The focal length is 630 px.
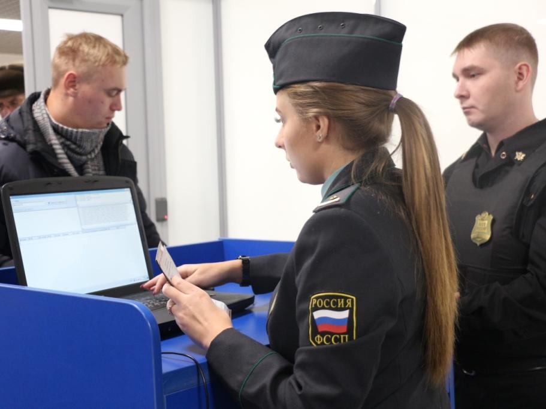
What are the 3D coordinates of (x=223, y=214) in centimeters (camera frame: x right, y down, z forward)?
(-30, 6, 385)

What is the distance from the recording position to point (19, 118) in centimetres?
180

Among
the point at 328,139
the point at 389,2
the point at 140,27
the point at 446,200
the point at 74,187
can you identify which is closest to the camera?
the point at 328,139

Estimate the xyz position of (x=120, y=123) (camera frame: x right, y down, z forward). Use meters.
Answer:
(-0.84, -0.44, 3.47)

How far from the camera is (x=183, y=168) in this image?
3747 millimetres

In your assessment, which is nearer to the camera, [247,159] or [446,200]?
[446,200]

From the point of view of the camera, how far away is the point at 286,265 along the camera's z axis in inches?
37.6

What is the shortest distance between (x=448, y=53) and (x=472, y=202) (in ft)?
3.45

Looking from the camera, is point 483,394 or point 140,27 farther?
point 140,27

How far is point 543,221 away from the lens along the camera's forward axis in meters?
1.52

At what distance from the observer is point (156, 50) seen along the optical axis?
355 centimetres

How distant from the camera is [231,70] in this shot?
3.74 metres

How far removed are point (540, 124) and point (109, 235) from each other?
115 centimetres

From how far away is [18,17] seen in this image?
5.04 metres

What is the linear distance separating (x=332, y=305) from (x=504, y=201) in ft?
3.03

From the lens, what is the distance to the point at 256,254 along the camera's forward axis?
1730 millimetres

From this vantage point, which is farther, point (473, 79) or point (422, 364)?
point (473, 79)

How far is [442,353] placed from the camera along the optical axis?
97 cm

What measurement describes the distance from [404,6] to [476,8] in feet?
1.19

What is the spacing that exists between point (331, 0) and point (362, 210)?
239cm

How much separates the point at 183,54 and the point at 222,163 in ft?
2.22

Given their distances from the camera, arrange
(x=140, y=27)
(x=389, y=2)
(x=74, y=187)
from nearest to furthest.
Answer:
(x=74, y=187), (x=389, y=2), (x=140, y=27)

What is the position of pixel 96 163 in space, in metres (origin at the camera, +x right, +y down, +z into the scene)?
(-0.54, -0.13, 1.95)
